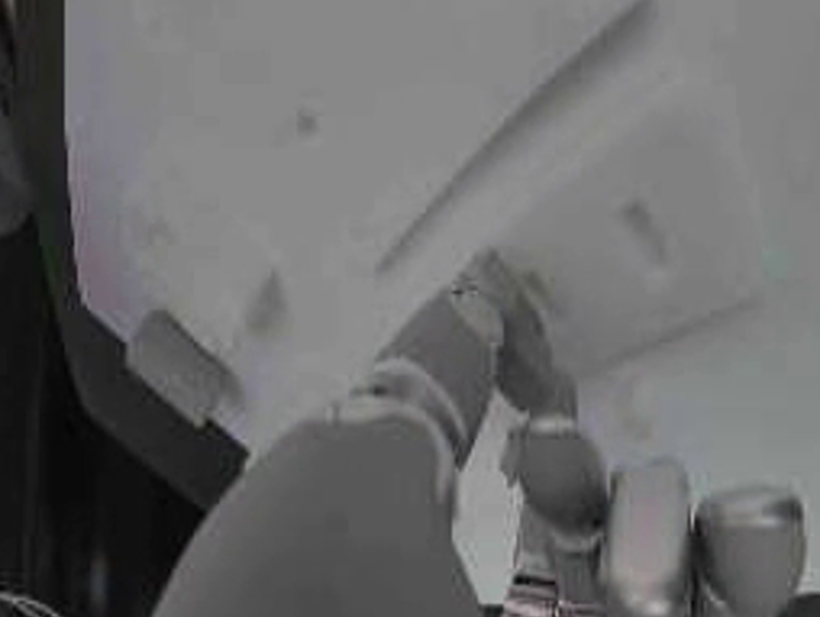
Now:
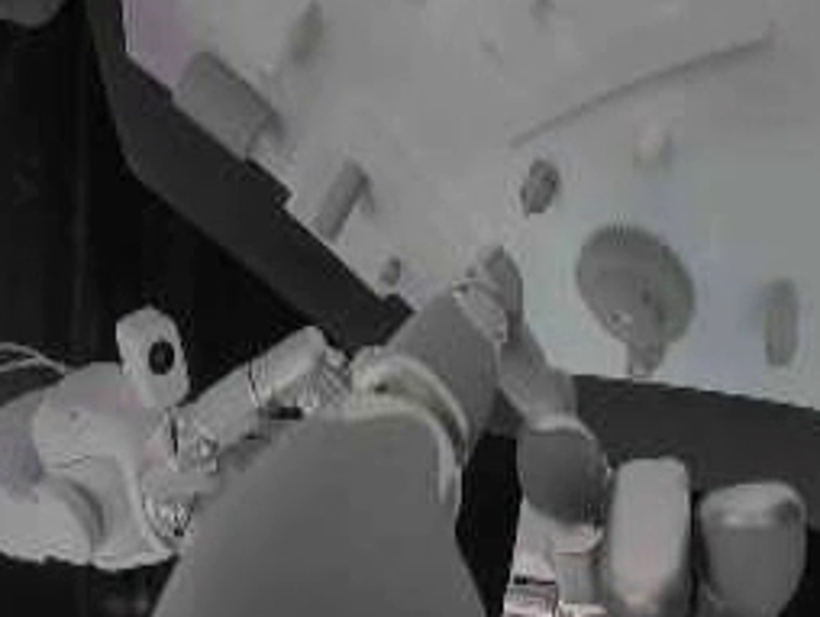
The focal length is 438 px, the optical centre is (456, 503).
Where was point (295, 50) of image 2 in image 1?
[254, 320]
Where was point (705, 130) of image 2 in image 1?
[694, 387]
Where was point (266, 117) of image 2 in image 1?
[224, 382]
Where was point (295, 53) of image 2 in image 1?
[254, 324]
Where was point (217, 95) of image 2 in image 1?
[174, 362]
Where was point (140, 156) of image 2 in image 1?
[95, 398]
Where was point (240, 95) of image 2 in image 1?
[197, 362]
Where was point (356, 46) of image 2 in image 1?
[320, 323]
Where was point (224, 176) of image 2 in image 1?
[180, 431]
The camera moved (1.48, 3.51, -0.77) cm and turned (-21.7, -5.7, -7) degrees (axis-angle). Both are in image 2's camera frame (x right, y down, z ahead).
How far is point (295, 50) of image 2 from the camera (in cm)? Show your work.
Match in image 1: (254, 320)
Lens distortion: too large to triangulate
Estimated depth ≈ 17.0 cm
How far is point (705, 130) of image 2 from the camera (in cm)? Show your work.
Match in image 1: (694, 387)
Lens distortion: too large to triangulate
Estimated depth ≈ 11.5 cm
